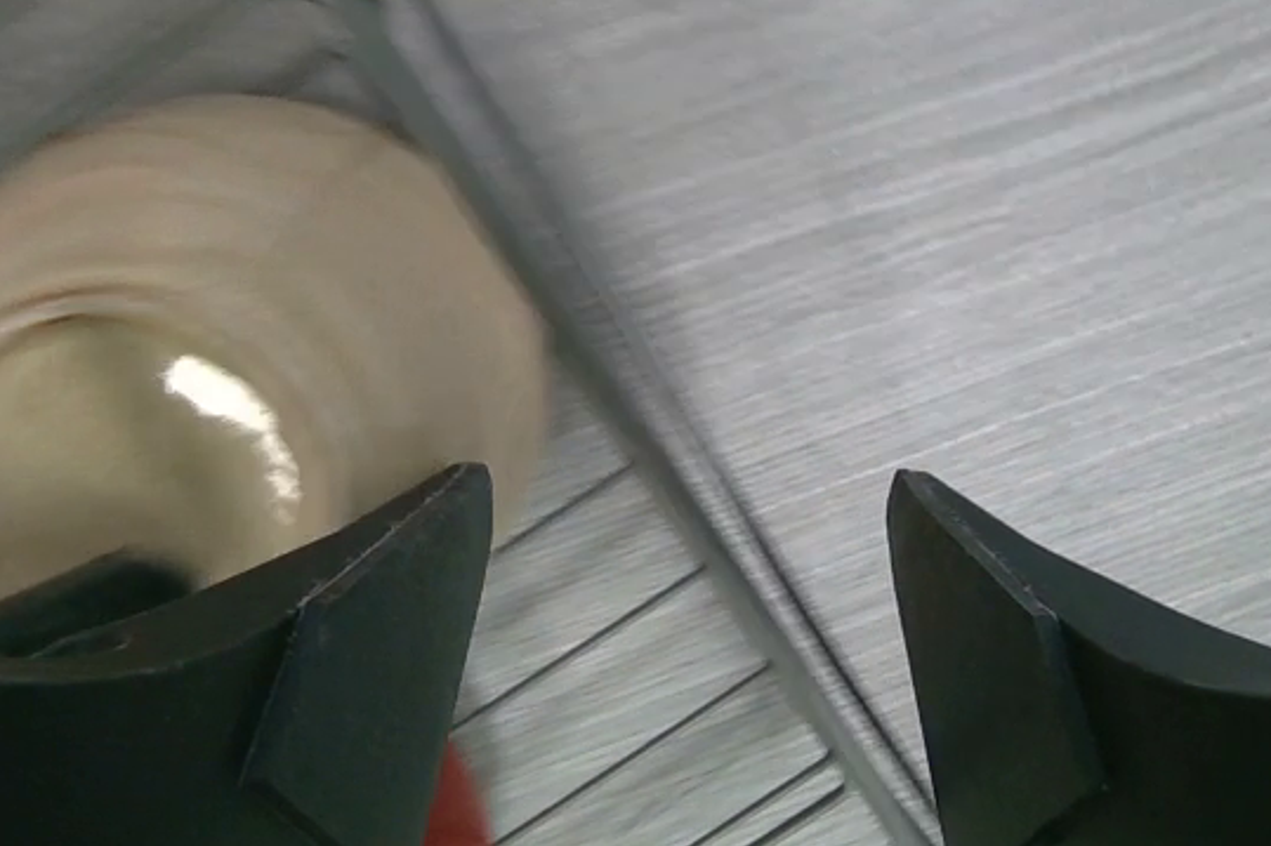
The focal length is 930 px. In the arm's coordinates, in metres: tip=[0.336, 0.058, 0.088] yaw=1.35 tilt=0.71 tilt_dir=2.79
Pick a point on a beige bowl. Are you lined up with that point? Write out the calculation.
Beige bowl: pixel (229, 314)
Where the gripper would land, going straight down: (647, 402)
Offset right in the image ≈ -0.063 m
Offset up in the image ≈ 0.031 m
Image right, in the arm's axes = (cos(yaw), sin(yaw)) = (cos(1.35), sin(1.35)) = (0.219, 0.976)
Image up, in the arm's axes = (-sin(yaw), cos(yaw)) = (-0.976, 0.219)
Move = offset right × image right + offset up × image up = -0.063 × (0.219, 0.976) + 0.031 × (-0.976, 0.219) = (-0.044, -0.055) m
New position = tip + move = (0.336, 0.058) + (-0.044, -0.055) = (0.292, 0.003) m
Length of the move = √((-0.044)² + (-0.055)²) = 0.070 m
Lined up (within 0.02 m)? 0.070 ≥ 0.02, so no
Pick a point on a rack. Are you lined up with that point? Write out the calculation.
Rack: pixel (670, 731)
Where the gripper would land, going straight down: (647, 402)
Offset right in the image ≈ 0.007 m
Offset up in the image ≈ -0.090 m
Image right, in the arm's axes = (cos(yaw), sin(yaw)) = (cos(1.35), sin(1.35)) = (0.219, 0.976)
Image up, in the arm's axes = (-sin(yaw), cos(yaw)) = (-0.976, 0.219)
Move = offset right × image right + offset up × image up = 0.007 × (0.219, 0.976) + (-0.090) × (-0.976, 0.219) = (0.089, -0.013) m
New position = tip + move = (0.336, 0.058) + (0.089, -0.013) = (0.425, 0.045) m
Length of the move = √(0.089² + (-0.013)²) = 0.090 m
Lined up (within 0.02 m)? 0.090 ≥ 0.02, so no
